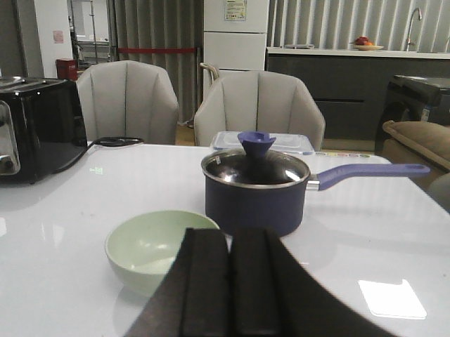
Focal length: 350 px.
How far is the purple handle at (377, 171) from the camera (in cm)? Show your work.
Real size ≈ 15.7 cm
Endpoints: (318, 179), (424, 165)
Size in the image = sqrt((424 - 318)^2 + (179 - 165)^2) = 107 px
Depth = focal length * real size / size in the image = 350 * 15.7 / 107 = 51.4 cm
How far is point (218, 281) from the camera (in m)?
0.087
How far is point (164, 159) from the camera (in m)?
0.831
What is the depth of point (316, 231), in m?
0.541
